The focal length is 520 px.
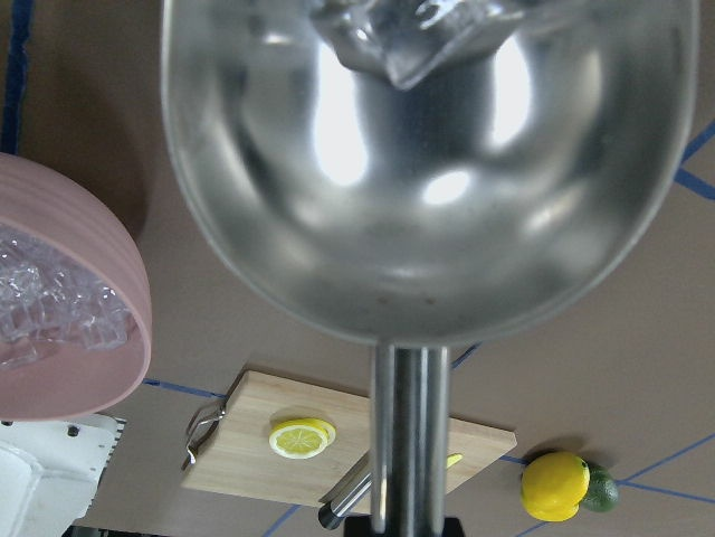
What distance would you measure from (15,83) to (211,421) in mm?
370

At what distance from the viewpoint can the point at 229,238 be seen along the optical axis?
121 millimetres

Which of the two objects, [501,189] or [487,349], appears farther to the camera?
[487,349]

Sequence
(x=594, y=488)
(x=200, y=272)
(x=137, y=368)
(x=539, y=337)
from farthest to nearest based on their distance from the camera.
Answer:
(x=594, y=488)
(x=539, y=337)
(x=200, y=272)
(x=137, y=368)

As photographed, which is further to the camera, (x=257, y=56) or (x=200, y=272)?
(x=200, y=272)

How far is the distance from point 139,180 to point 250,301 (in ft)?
0.444

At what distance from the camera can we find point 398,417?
10.9cm

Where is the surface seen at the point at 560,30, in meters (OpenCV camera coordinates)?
(0.051, -0.060, 0.130)

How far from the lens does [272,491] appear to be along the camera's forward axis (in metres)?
0.650

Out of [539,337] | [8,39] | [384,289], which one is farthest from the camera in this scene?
[539,337]

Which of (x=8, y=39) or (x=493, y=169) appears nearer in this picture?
(x=493, y=169)

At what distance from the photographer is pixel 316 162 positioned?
5.23 inches

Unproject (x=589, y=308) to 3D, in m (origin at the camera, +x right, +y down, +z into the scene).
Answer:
(0.206, 0.037, 0.461)

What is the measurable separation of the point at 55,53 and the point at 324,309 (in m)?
0.261

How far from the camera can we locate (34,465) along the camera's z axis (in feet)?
1.878

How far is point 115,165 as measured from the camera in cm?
33.1

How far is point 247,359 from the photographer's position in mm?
485

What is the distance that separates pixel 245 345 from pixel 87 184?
195 millimetres

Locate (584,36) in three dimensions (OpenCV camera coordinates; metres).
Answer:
(0.056, -0.057, 0.129)

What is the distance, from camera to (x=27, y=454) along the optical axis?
0.557 meters

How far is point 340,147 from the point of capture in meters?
0.135

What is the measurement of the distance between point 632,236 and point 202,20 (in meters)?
0.115

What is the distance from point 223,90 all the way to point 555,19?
0.279 feet
